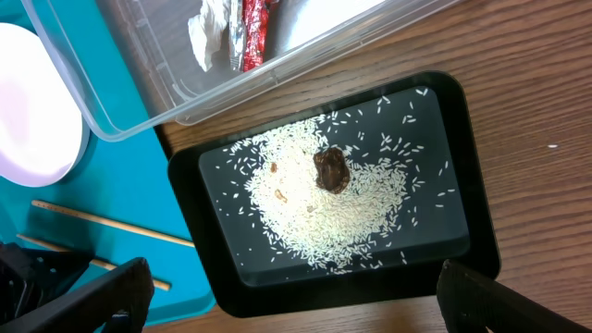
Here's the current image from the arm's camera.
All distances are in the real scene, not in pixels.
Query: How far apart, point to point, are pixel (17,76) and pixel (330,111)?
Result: 37.8 centimetres.
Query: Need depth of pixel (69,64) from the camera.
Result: 22.5 centimetres.
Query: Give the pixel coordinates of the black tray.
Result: (476,230)
